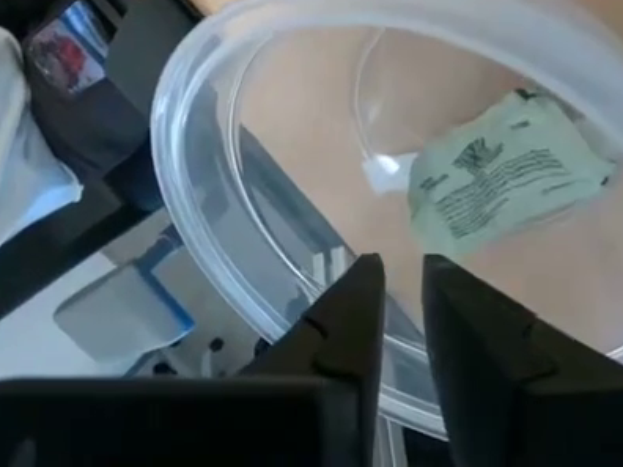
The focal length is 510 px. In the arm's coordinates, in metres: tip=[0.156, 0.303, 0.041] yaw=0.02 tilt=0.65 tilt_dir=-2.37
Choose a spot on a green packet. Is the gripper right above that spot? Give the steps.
Green packet: at (513, 165)
Spot straight below the gripper: (461, 171)
Offset right in the picture ≈ 0.012 m
Offset up in the picture ≈ 0.007 m
Picture right, in the arm's axes = (cos(yaw), sin(yaw)) = (cos(0.02), sin(0.02)) = (1.000, 0.020)
Picture up, in the arm's axes = (-sin(yaw), cos(yaw)) = (-0.020, 1.000)
Move = offset right × picture right + offset up × picture up = 0.012 × (1.000, 0.020) + 0.007 × (-0.020, 1.000) = (0.012, 0.007) m
Target = tip + move = (0.156, 0.303) + (0.012, 0.007) = (0.168, 0.310) m
Distance to move = √(0.012² + 0.007²) = 0.014 m
Lined up (within 0.02 m)? 0.014 < 0.02, so yes
